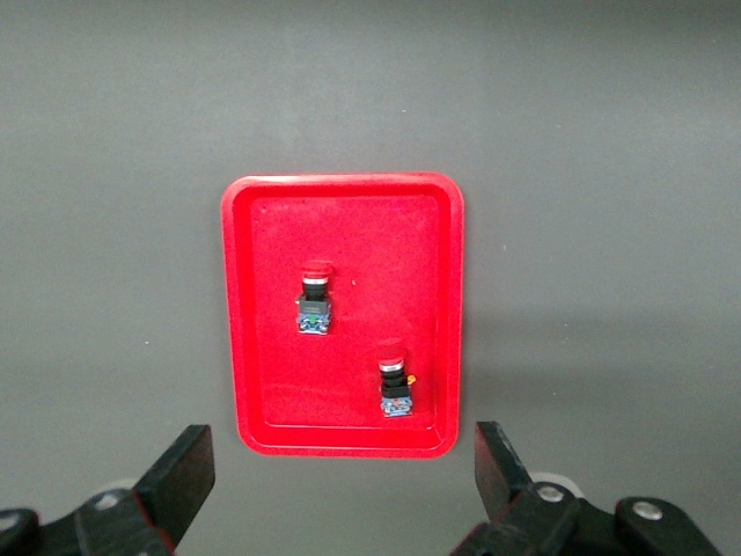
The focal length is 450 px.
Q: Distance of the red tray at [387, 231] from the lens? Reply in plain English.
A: Somewhere near 20.2 inches.
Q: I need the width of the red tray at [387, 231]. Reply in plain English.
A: Approximately 10.5 inches.
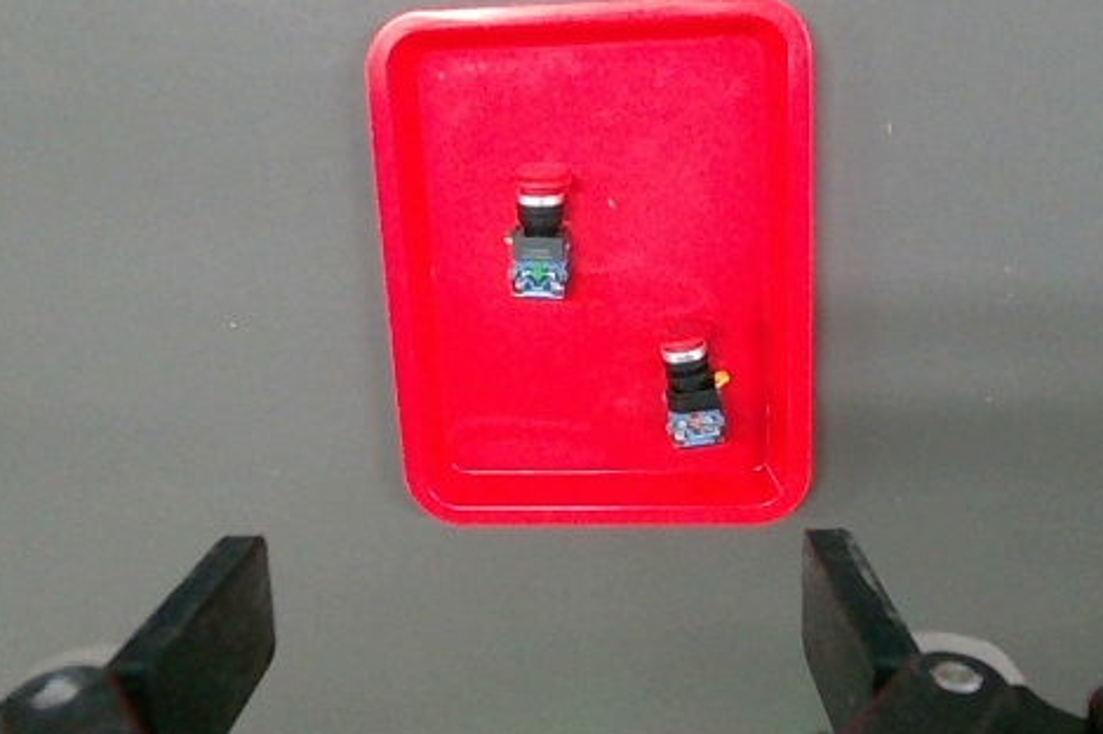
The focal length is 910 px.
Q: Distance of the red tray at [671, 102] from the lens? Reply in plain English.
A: Somewhere near 22.2 inches.
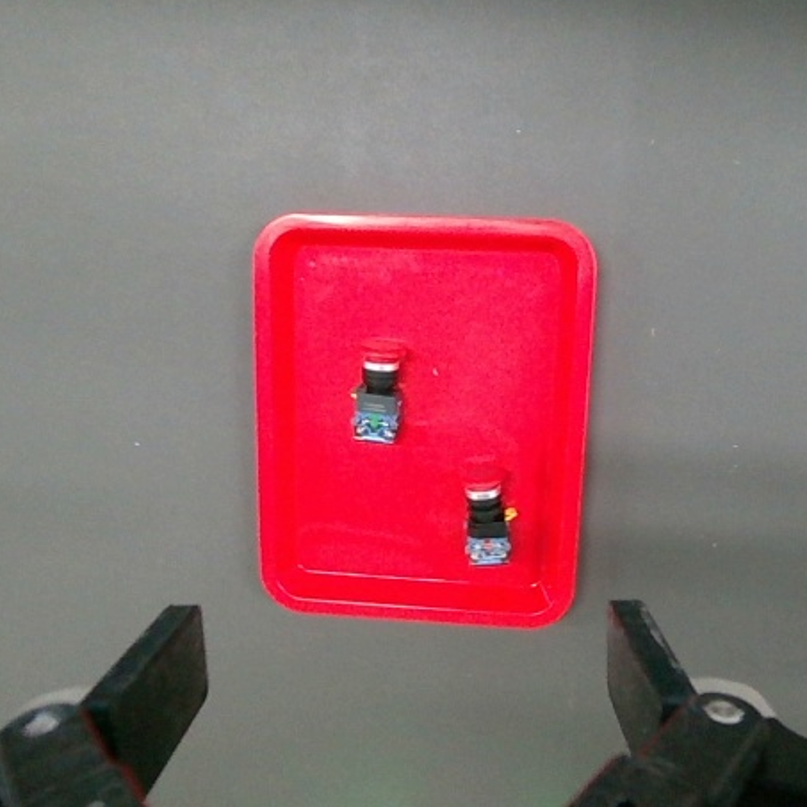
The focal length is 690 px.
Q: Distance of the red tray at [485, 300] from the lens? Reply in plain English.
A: Somewhere near 21.8 inches.
